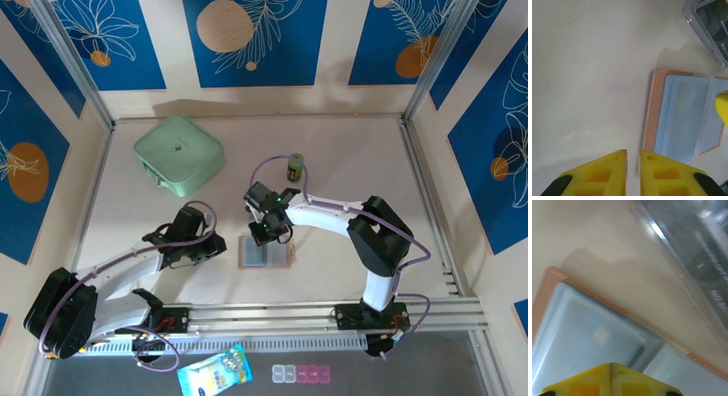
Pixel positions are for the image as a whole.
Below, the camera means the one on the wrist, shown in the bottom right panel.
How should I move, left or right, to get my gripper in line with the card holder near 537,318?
left

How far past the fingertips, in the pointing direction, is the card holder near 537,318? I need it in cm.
4.0

